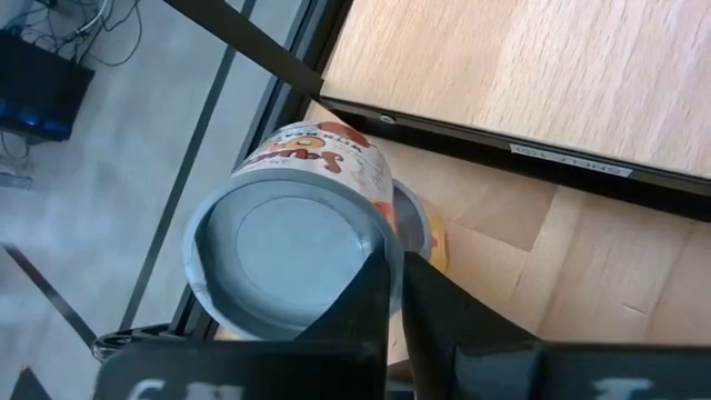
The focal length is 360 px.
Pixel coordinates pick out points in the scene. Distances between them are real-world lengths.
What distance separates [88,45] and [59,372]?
1.75 metres

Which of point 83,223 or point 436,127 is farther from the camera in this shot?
point 83,223

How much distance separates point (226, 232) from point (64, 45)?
2614 mm

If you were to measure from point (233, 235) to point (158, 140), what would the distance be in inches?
71.00

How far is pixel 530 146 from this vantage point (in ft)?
0.40

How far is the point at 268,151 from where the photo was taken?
10.8cm

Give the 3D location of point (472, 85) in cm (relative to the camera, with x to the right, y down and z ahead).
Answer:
(4.2, -4.4, 13.2)

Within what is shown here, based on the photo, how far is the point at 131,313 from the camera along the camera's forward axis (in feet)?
5.01

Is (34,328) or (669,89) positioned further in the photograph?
(34,328)

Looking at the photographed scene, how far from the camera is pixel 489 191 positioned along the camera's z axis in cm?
16.5

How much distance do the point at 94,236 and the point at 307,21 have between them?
2.03 meters

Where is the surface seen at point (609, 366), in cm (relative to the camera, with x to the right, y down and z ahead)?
(2.5, 1.6, 3.5)

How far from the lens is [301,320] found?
0.12 meters

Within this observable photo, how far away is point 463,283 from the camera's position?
0.16 m

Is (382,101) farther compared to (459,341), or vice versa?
(382,101)

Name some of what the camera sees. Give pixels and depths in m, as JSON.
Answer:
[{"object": "reddish-orange label", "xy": [346, 163], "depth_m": 0.106}]

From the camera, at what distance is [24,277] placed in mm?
2014

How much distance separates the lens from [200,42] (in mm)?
1630
